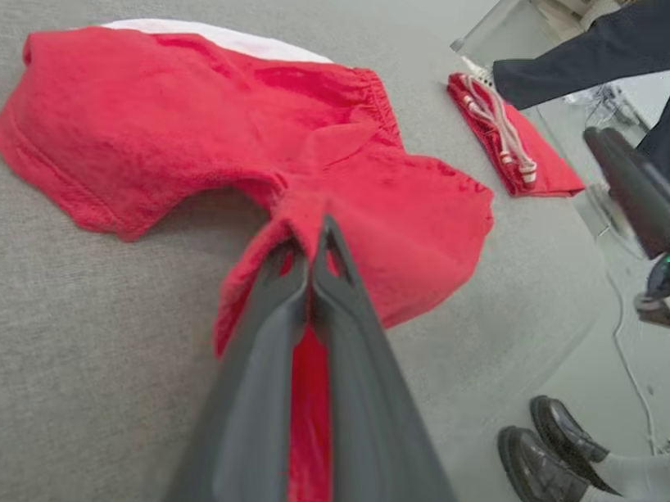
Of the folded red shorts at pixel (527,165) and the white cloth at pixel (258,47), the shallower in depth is the white cloth.
